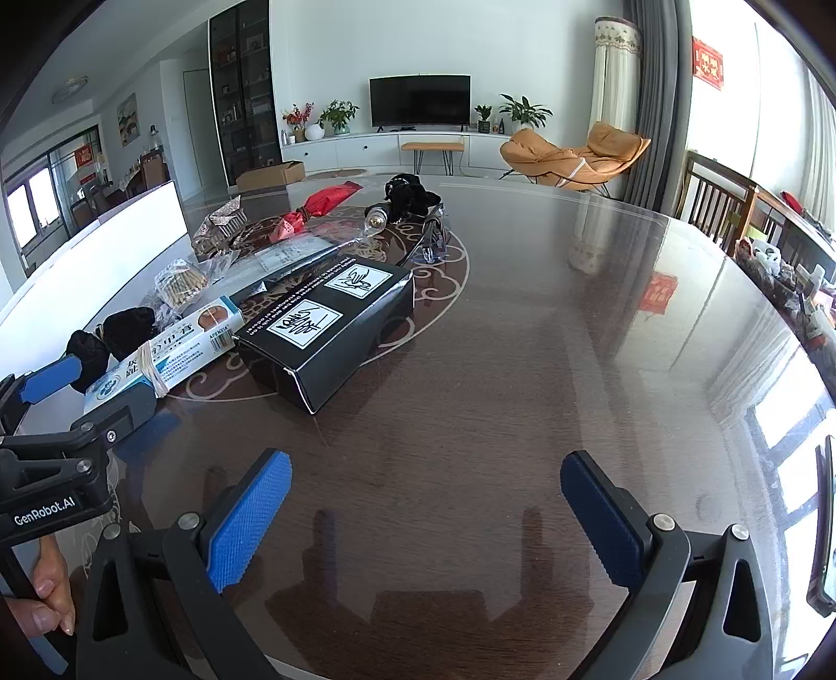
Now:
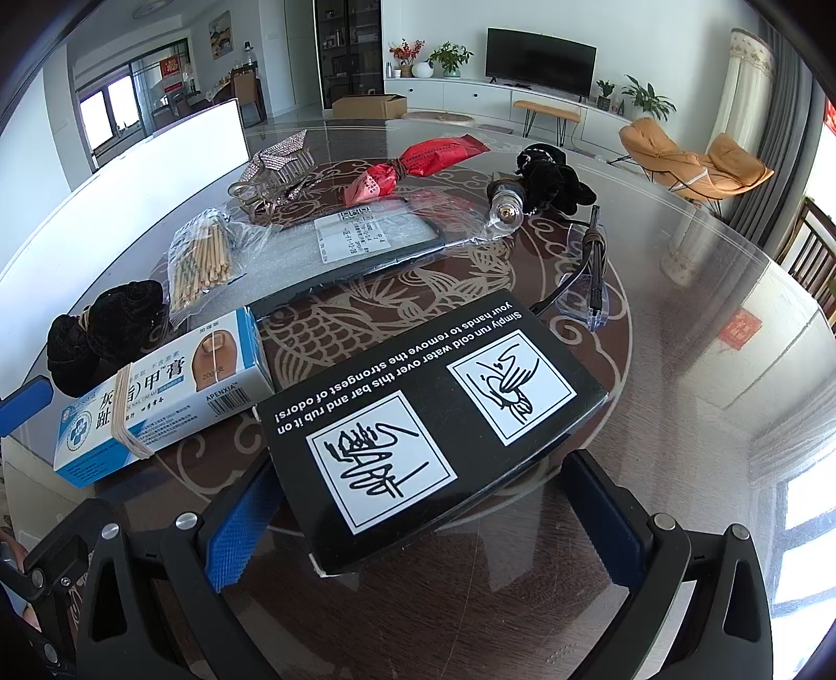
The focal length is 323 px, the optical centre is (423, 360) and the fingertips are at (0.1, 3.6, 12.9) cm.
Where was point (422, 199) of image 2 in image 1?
[322, 228]
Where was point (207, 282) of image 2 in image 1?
[196, 289]
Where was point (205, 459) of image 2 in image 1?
[207, 382]
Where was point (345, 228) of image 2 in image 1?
[276, 253]
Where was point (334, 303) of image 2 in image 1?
[276, 292]
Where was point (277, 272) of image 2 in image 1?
[239, 280]
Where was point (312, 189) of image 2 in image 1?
[246, 239]
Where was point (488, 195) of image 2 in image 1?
[365, 217]
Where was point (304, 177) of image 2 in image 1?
[241, 229]
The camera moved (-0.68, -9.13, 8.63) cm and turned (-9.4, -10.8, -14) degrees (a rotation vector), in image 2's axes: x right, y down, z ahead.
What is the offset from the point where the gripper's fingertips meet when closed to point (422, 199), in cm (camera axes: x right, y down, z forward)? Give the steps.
Same point in image 1: (322, 228)
Lens distortion: too large to triangulate
Depth by eye: about 21.3 cm
Right of the camera: about -0.1 cm
Down from the camera: about -11.7 cm
From the fingertips = (right, down, depth) - fingertips = (-0.1, -11.7, 21.3) - (0.1, 3.6, 12.9) = (-0.2, -15.3, 8.4) cm
Between the fingers? no
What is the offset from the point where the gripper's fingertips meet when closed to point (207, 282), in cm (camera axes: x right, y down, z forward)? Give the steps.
Same point in image 1: (196, 289)
Lens distortion: too large to triangulate
Depth by eye: about 13.9 cm
Right of the camera: about -11.4 cm
Down from the camera: about -4.1 cm
From the fingertips = (right, down, depth) - fingertips = (-11.4, -4.1, 13.9) - (0.1, 3.6, 12.9) = (-11.5, -7.7, 1.0) cm
Between the fingers? no
